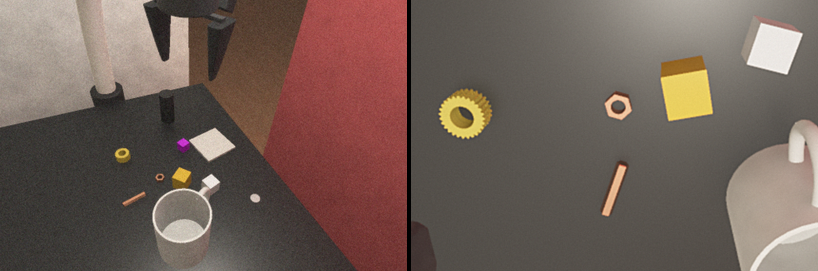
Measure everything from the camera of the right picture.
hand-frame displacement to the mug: Right 5 inches / down 7 inches / forward 8 inches
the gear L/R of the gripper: Left
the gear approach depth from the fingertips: 9 inches
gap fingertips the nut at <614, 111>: 10 inches
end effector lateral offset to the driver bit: Left 1 inch
